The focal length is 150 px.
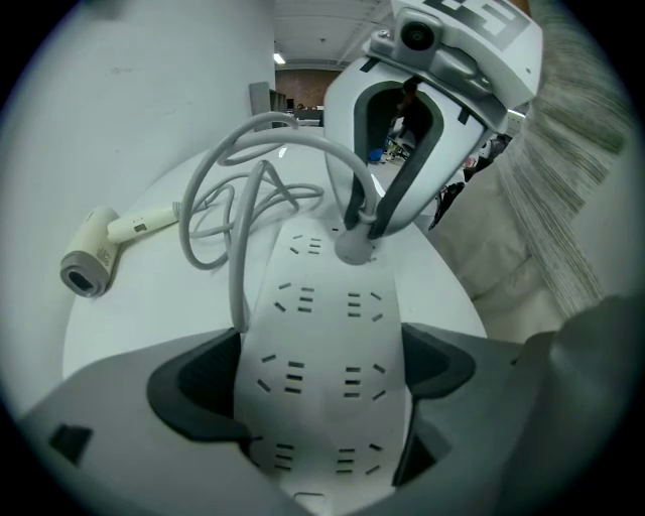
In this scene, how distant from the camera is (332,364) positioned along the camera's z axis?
0.075m

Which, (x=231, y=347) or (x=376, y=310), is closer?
(x=231, y=347)

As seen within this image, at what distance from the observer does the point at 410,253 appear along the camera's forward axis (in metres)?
0.151

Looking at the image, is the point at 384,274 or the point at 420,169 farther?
the point at 384,274

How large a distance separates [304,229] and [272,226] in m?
0.058

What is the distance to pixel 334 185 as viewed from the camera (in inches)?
3.01

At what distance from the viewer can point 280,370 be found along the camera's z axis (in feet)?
0.229

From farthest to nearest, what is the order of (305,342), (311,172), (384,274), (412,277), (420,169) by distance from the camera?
(311,172) > (412,277) > (384,274) > (305,342) > (420,169)

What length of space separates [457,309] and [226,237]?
0.233 meters

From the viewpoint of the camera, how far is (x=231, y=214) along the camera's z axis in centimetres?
17.5

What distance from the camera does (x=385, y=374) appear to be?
2.93 inches

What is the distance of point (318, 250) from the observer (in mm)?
114

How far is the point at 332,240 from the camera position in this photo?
12.0cm

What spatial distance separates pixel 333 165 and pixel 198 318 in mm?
146

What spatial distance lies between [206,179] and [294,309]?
313mm

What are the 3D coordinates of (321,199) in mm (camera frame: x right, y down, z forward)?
(2, -80, 202)

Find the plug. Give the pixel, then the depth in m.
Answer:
(353, 245), 0.107 m

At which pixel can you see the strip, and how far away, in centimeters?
[320,292], 9.9 centimeters

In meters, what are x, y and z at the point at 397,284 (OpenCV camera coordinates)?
(0.070, 0.026, 0.128)
